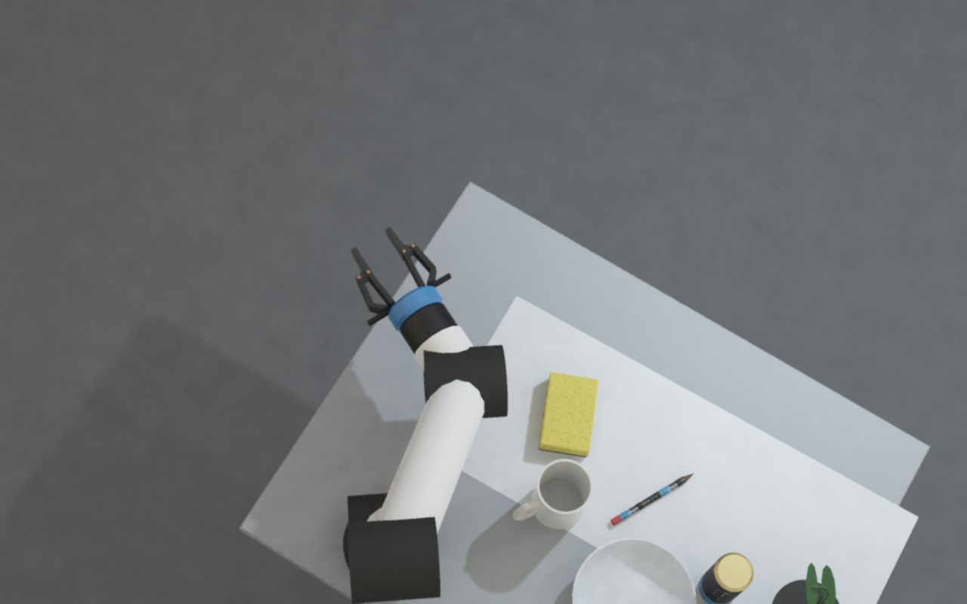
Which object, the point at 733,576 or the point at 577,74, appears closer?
the point at 733,576

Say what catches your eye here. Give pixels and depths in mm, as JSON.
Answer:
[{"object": "can", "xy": [726, 579], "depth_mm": 2283}, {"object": "sponge", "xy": [568, 414], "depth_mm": 2453}]

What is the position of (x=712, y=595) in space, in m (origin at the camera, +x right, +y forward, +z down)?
(0.313, 2.352, 0.401)

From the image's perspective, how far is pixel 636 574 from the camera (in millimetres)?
2410

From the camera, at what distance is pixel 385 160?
130.80 inches

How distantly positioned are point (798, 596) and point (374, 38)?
1559mm

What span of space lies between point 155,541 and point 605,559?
1007 millimetres

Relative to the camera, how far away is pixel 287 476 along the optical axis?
2436 millimetres

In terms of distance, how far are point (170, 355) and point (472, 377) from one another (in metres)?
1.041

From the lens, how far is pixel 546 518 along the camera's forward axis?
2388mm

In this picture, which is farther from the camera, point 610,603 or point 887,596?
point 887,596

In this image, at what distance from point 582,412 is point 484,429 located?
144mm

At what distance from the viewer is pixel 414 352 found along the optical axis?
7.735ft

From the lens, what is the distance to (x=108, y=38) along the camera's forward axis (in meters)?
3.378

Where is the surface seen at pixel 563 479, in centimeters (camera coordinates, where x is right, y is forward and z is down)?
(11.4, 245.0, 25.4)

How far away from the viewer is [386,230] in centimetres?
241.9

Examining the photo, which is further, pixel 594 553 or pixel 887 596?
pixel 887 596

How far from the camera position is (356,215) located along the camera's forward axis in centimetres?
328.2
